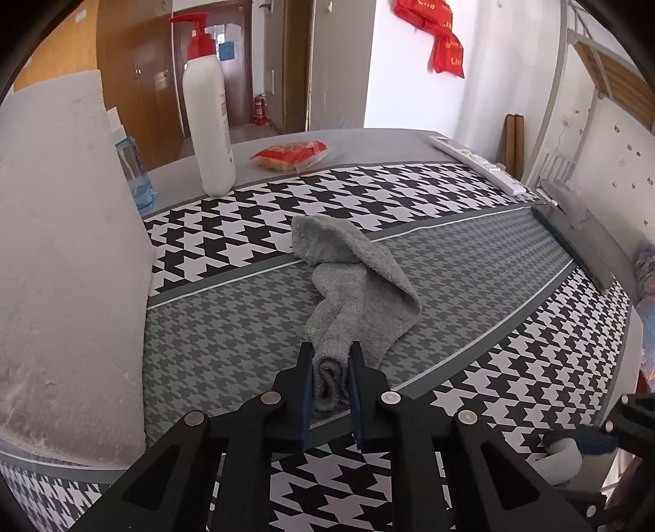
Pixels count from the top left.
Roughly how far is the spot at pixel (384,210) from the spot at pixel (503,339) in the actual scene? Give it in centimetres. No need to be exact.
15 cm.

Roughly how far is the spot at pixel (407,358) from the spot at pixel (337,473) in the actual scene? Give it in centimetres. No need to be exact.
7 cm.

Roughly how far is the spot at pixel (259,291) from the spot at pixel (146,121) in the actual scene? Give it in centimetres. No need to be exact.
201 cm.

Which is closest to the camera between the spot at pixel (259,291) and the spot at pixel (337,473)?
The spot at pixel (337,473).

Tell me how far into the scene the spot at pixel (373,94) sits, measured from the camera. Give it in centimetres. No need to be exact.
99 cm.

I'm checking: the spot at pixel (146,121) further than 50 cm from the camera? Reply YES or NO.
YES.

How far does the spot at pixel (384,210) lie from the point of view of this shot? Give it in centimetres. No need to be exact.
22 cm.

